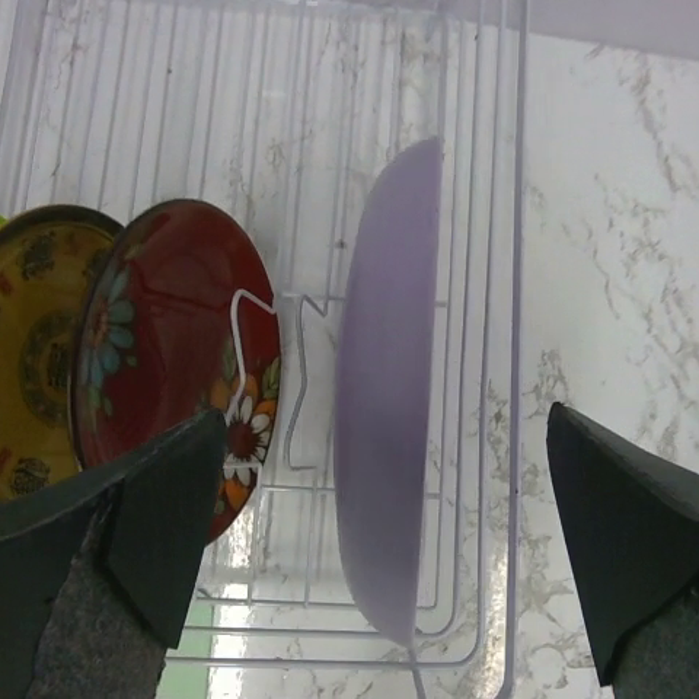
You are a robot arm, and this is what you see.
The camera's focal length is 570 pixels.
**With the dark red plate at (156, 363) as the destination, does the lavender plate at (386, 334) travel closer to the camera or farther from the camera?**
farther

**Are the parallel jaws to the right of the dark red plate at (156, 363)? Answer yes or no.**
Yes

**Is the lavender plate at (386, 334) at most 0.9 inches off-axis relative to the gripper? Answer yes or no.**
Yes

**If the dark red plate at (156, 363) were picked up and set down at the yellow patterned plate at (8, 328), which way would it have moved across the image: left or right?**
left

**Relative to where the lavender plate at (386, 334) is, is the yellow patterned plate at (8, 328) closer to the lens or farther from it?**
farther

